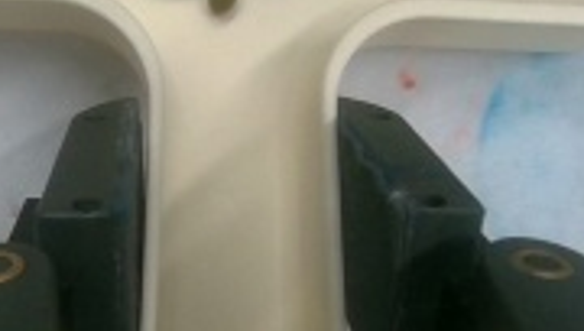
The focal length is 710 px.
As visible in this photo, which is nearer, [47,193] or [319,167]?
[47,193]

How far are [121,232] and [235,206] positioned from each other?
0.125 feet

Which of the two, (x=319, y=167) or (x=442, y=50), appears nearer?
(x=319, y=167)

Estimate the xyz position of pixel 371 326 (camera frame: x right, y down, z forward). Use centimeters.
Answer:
(0.8, 1.7, 7.4)

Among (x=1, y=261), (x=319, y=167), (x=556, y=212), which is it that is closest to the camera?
(x=1, y=261)

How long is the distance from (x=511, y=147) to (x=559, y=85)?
1.5 cm

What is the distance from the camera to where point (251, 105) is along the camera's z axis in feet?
0.329

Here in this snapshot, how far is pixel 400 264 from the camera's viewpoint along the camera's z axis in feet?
0.216

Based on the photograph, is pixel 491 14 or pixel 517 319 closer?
pixel 517 319

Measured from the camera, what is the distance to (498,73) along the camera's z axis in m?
0.129

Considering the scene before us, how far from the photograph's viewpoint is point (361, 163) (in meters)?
0.076

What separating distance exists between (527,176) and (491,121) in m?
0.011

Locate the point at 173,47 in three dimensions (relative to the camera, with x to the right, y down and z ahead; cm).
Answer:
(-1.7, -1.7, 10.1)

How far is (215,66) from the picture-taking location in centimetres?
10.1

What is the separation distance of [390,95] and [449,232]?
6.1 centimetres

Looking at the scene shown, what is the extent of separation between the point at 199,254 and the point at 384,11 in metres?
0.040

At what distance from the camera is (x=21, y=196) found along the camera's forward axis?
109 mm

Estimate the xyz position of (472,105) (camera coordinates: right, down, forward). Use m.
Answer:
(0.030, -0.010, 0.127)

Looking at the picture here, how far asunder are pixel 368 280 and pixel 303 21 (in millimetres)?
45

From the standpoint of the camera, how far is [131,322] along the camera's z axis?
65 mm

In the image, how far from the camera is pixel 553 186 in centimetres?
12.7

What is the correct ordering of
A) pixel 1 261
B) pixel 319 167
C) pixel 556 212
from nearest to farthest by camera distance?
pixel 1 261 < pixel 319 167 < pixel 556 212

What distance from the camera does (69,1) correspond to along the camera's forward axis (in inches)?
3.18
